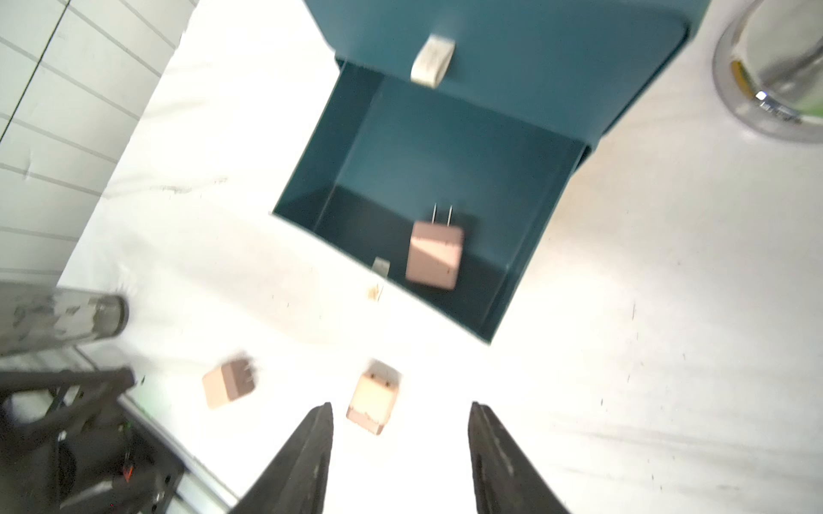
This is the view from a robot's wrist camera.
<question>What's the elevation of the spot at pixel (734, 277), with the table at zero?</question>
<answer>~0 millimeters</answer>
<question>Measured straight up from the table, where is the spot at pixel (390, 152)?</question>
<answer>~69 millimeters</answer>
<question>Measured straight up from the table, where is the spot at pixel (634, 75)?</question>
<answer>~204 millimeters</answer>
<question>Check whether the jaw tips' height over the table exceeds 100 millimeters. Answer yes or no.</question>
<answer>Yes</answer>
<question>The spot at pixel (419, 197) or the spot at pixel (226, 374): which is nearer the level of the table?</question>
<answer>The spot at pixel (226, 374)</answer>
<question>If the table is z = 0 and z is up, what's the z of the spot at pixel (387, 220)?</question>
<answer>~57 millimeters</answer>
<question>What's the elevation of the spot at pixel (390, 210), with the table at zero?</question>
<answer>~58 millimeters</answer>
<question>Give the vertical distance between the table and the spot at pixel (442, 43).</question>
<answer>~198 millimeters</answer>
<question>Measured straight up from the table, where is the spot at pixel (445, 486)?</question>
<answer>~0 millimeters</answer>
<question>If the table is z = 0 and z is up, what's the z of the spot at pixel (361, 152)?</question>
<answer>~64 millimeters</answer>
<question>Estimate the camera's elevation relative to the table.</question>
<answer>~322 millimeters</answer>
